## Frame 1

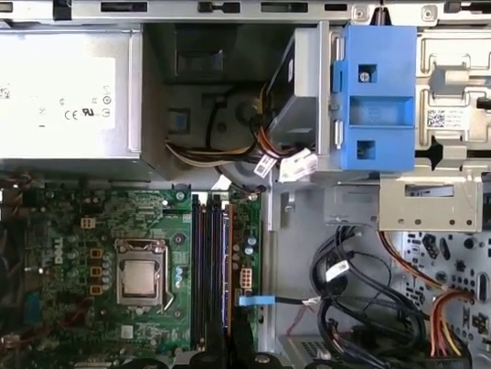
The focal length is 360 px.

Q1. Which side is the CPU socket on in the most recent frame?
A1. Left

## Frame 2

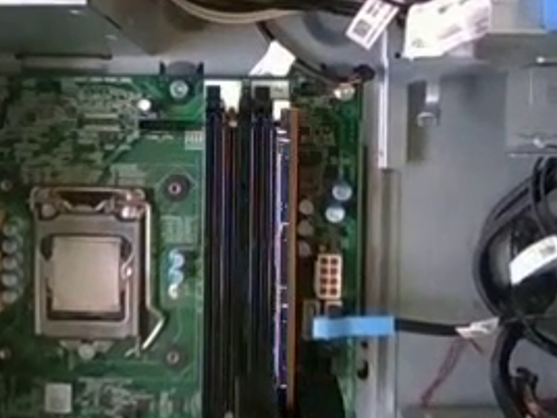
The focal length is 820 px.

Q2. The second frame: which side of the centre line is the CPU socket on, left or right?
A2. Left

